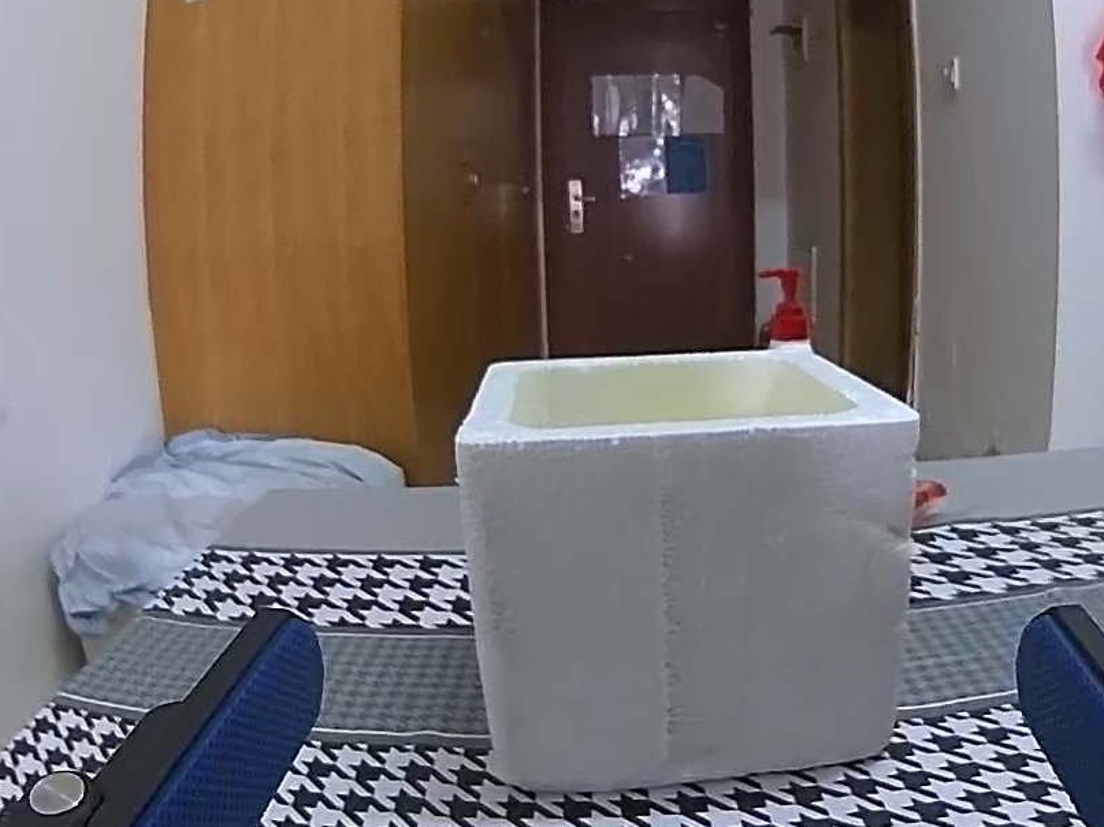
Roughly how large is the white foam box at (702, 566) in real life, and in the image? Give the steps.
True size ≈ 17.2 cm
Endpoints: (470, 582), (908, 552)
Size in pixels = √((908 − 470)² + (582 − 552)²) = 439 px
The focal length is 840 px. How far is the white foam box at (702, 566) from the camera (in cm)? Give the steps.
Depth = focal length × true size ÷ size in pixels = 840 × 17.2 ÷ 439 = 32.9 cm
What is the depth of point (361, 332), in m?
1.574
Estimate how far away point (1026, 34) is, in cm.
155.3
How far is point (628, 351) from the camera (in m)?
4.167
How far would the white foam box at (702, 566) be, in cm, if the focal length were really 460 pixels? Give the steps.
Depth = focal length × true size ÷ size in pixels = 460 × 17.2 ÷ 439 = 18.0 cm
